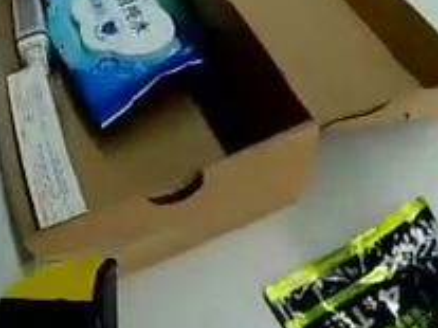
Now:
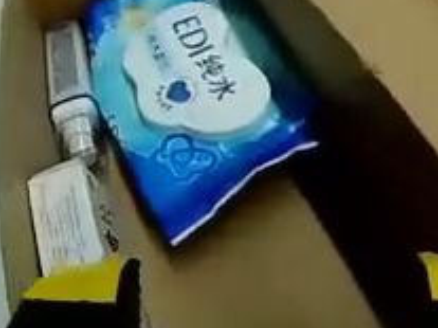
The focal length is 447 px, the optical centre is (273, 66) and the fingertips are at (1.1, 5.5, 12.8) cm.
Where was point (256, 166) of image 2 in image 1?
[159, 74]
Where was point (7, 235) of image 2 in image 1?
out of view
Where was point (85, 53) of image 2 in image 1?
[42, 4]
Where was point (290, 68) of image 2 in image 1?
[190, 14]
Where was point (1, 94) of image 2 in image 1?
out of view
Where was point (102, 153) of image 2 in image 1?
[52, 71]
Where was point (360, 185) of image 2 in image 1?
[230, 87]
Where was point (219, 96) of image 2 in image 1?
[137, 31]
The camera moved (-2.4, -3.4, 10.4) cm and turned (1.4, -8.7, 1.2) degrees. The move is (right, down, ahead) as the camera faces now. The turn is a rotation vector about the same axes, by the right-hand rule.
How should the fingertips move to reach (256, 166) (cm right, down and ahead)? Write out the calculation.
Match in image 1: (159, 74)
Lens distortion: small
Corrected for the turn = (159, 74) rotated by (-1.4, 8.7, -1.2) degrees = (229, 86)
Parallax in y = 86 - 166 = -80 px
Pixels from centre = 86 - 66 = 20 px
Depth = (focal length * move down - pixels from centre * move ahead) / parallax = (447 * (-3.4) - 20 * 10.4) / (-80) = (-1519.8 - 208) / (-80) = -1727.8 / (-80) = 21.6 cm
Right of the camera = (x - centre x) * depth / focal length = (256 - 273) * 21.6 / 447 = -0.8 cm
Down from the camera = (y - centre y) * depth / focal length = (166 - 66) * 21.6 / 447 = 4.8 cm
From the fingertips = (right, down, depth) - fingertips = (-0.8, 4.8, 21.6) - (1.1, 5.5, 12.8) = (-1.9, -0.7, 8.8) cm
Between the fingers? no
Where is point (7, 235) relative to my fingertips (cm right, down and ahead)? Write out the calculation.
Match in image 1: out of view, so can't triangulate
Depth: about 13.4 cm
Right of the camera: about -9.7 cm
Down from the camera: about 6.2 cm
From the fingertips = (right, down, depth) - fingertips = (-9.7, 6.2, 13.4) - (1.1, 5.5, 12.8) = (-10.8, 0.7, 0.6) cm
Between the fingers? no
